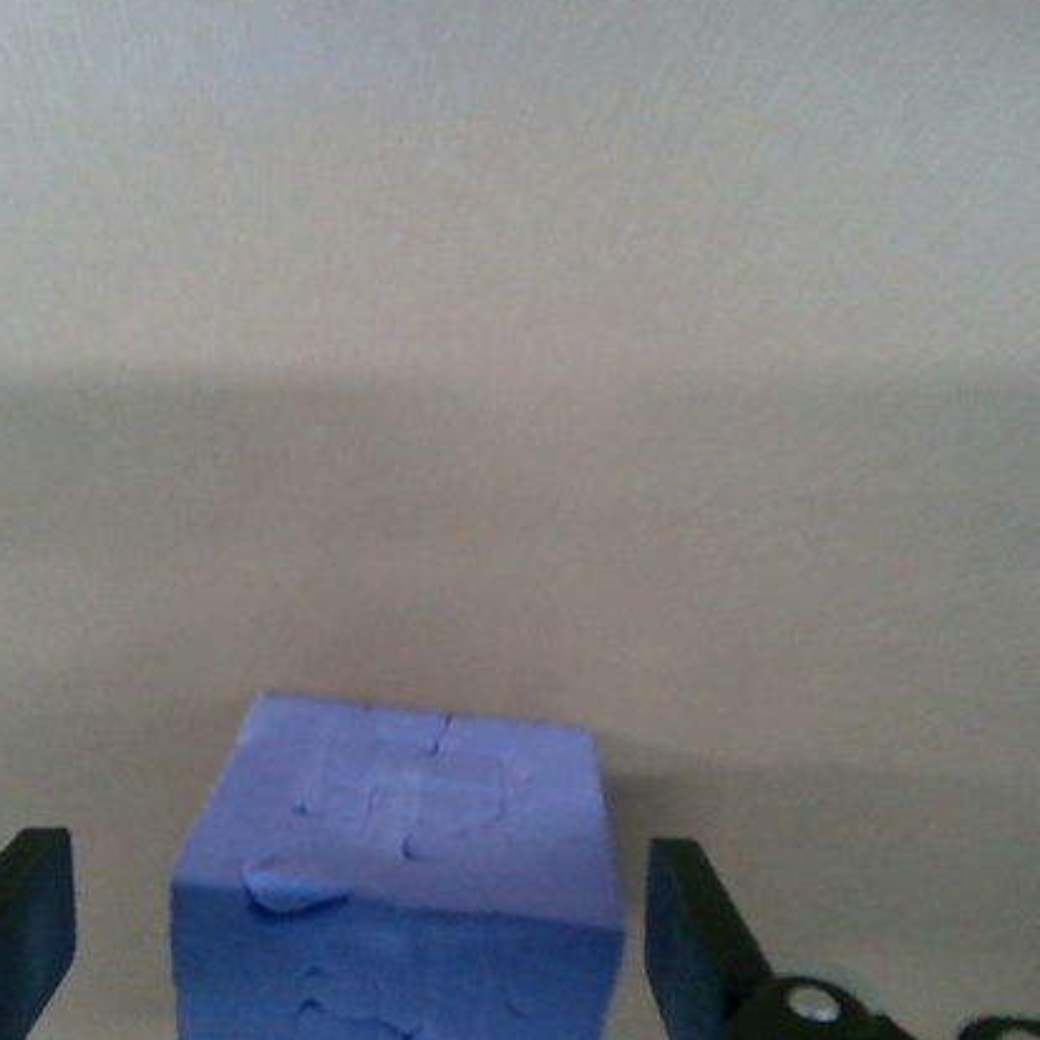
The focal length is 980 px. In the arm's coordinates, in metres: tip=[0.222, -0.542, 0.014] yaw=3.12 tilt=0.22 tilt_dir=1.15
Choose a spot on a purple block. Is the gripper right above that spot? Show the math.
Purple block: pixel (396, 907)
Spot straight below the gripper: (362, 885)
Gap right in the picture ≈ 0.010 m
Gap up in the picture ≈ 0.021 m (measured in the arm's xy plane; from this camera angle, the point appears below the landing spot)
Picture right, in the arm's axes = (cos(yaw), sin(yaw)) = (cos(3.12), sin(3.12)) = (-1.000, 0.022)
Picture up, in the arm's axes = (-sin(yaw), cos(yaw)) = (-0.022, -1.000)
Move = gap right × picture right + gap up × picture up = 0.010 × (-1.000, 0.022) + 0.021 × (-0.022, -1.000) = (-0.010, -0.021) m
New position = tip + move = (0.222, -0.542) + (-0.010, -0.021) = (0.212, -0.563) m
Length of the move = √((-0.010)² + (-0.021)²) = 0.023 m
Lined up (within 0.02 m)? 0.023 ≥ 0.02, so no
